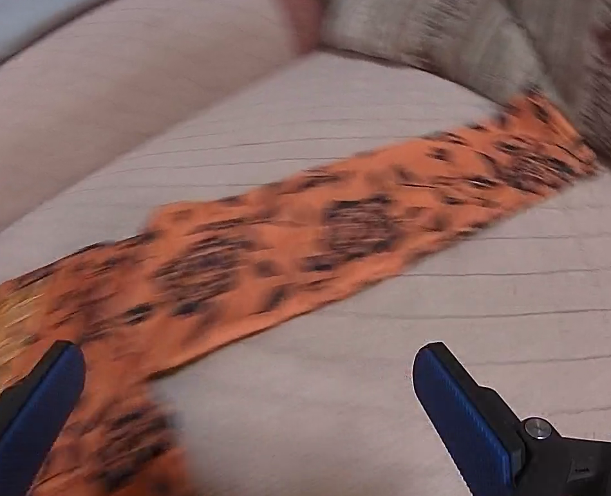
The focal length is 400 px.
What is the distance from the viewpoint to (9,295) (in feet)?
0.99

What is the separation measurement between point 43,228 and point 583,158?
22.09 inches

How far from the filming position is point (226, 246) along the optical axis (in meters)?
0.29

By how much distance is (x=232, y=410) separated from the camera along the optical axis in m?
0.21

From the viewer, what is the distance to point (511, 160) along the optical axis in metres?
0.27

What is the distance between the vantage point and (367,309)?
23.0cm

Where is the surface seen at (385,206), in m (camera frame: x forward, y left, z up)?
(0.276, -0.056, 0.029)

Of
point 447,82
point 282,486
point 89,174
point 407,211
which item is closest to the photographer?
point 282,486

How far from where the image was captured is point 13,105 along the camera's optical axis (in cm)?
45.6

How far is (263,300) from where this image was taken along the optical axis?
251 millimetres

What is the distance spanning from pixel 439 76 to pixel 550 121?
13.2 centimetres

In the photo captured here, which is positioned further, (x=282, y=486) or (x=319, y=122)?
(x=319, y=122)

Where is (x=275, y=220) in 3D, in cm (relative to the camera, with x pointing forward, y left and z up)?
(29.6, 2.2, 2.0)

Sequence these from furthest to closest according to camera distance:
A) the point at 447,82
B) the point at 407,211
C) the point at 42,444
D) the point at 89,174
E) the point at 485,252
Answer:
1. the point at 89,174
2. the point at 447,82
3. the point at 407,211
4. the point at 485,252
5. the point at 42,444

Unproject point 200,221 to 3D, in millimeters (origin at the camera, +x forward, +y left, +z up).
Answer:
(313, 84, 21)

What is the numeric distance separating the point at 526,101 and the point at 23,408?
0.39 m

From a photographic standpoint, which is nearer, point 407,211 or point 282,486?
point 282,486

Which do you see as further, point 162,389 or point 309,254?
point 309,254

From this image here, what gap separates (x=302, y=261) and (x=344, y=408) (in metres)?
0.10

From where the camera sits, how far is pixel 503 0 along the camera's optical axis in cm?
35.6

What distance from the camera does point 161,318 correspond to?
254mm

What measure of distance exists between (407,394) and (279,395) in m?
0.07
